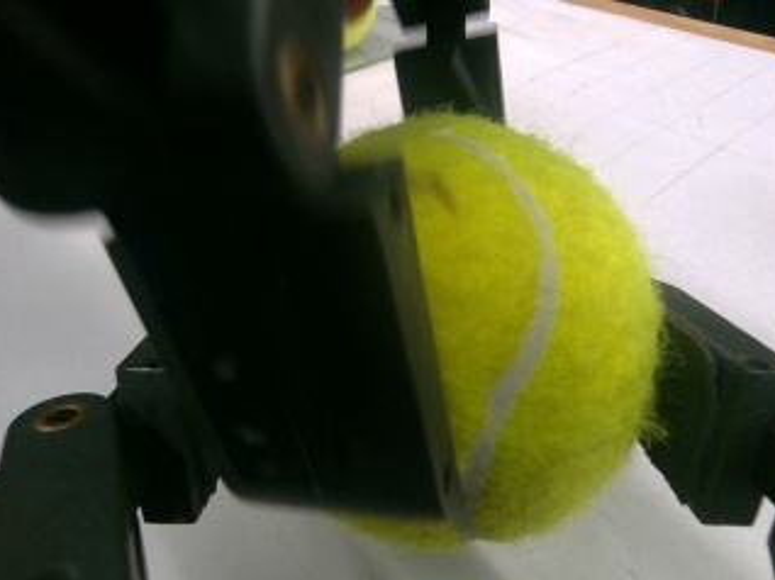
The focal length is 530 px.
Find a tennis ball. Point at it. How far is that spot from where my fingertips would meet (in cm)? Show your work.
Where the fingertips would meet: at (428, 323), depth ~ 11.2 cm
Tennis ball: at (544, 298), depth ~ 5.2 cm
Ahead = object depth - fingertip depth = 5.2 - 11.2 = -6.0 cm
Right of the fingertips ~ 0.7 cm
Down from the fingertips ~ -0.6 cm
Total distance = sqrt(ahead**2 + right**2 + down**2) = sqrt((-6.0)**2 + 0.7**2 + (-0.6)**2) = 6.1 cm
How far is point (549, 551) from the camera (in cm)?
12.8
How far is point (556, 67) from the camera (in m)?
0.343
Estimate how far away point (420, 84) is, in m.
0.127
